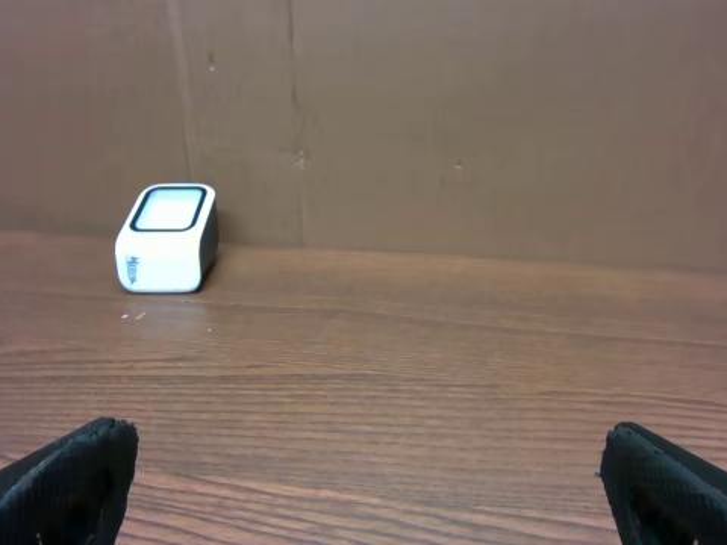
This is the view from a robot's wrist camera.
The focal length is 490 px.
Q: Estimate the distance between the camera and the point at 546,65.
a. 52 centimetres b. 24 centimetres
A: a
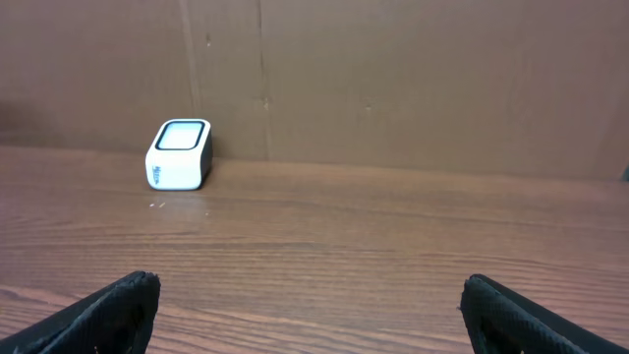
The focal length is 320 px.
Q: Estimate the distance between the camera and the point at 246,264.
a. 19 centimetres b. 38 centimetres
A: b
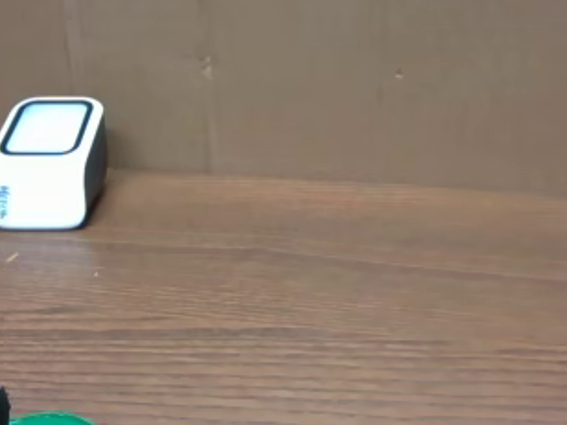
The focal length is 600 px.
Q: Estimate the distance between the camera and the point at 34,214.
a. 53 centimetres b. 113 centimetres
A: a
